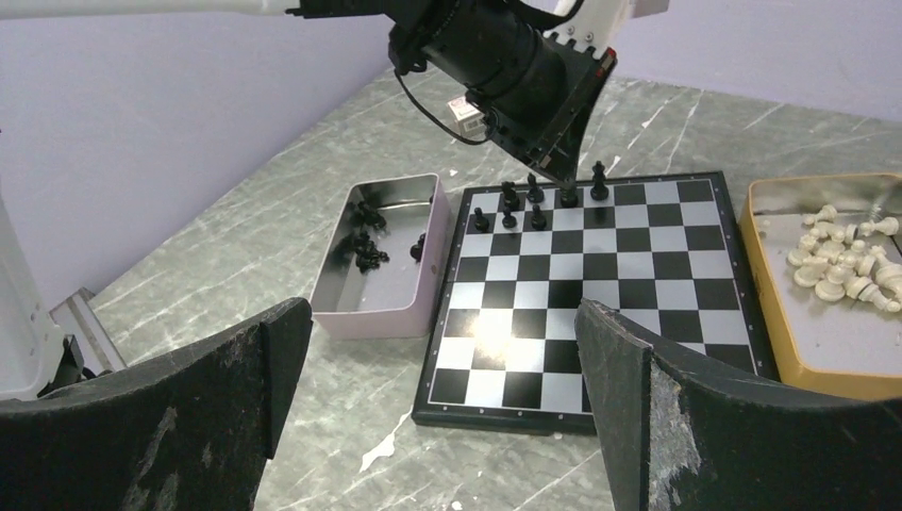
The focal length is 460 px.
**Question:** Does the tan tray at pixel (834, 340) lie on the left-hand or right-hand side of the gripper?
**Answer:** The lateral correction needed for the tan tray at pixel (834, 340) is to the right.

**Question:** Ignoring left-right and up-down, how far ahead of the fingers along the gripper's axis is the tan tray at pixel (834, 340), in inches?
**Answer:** The along-axis distance from the fingertips to the tan tray at pixel (834, 340) works out to 3.9 in.

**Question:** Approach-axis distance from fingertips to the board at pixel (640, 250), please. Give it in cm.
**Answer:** The along-axis distance from the fingertips to the board at pixel (640, 250) works out to 20.5 cm.

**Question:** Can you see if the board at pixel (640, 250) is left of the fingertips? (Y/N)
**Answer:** N

